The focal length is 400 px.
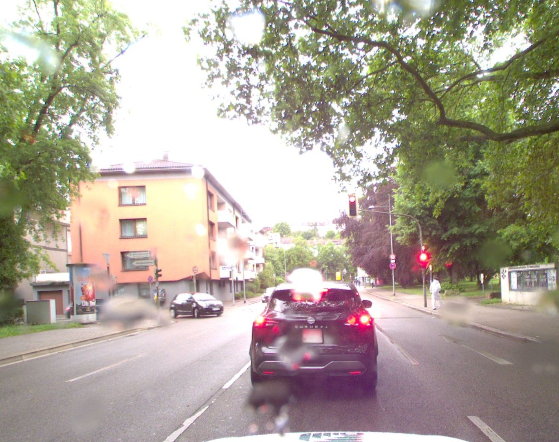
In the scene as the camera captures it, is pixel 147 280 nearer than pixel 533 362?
No

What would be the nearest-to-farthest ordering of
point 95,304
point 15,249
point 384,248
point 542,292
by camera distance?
1. point 542,292
2. point 15,249
3. point 95,304
4. point 384,248

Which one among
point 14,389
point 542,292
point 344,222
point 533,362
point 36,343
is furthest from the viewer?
point 344,222

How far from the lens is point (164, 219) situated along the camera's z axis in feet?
117

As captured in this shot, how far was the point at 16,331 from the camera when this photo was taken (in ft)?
53.2

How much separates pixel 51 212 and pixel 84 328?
16.7 ft

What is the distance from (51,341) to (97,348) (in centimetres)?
212

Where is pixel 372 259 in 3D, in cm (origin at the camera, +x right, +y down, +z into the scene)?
(1290, 520, 5296)

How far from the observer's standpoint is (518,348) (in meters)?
8.18

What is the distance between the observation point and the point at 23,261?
1845 centimetres

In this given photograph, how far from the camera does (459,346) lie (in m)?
8.65

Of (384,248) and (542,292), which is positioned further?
(384,248)

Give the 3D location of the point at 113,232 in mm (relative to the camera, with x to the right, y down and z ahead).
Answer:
(-13873, 1213, 35834)

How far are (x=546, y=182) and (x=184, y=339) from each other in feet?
44.5

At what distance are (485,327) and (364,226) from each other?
51931 mm

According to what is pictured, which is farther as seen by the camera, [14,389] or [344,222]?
[344,222]

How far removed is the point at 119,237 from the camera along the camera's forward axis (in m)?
36.0

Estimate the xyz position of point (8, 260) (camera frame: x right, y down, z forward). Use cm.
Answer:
(-1210, 192, 1941)

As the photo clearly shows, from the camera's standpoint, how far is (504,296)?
18.9 metres

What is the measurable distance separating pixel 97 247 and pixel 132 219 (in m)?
3.68

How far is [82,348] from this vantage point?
1247 centimetres

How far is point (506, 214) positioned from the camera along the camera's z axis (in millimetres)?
28623

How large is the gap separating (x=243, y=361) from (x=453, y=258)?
28095 mm
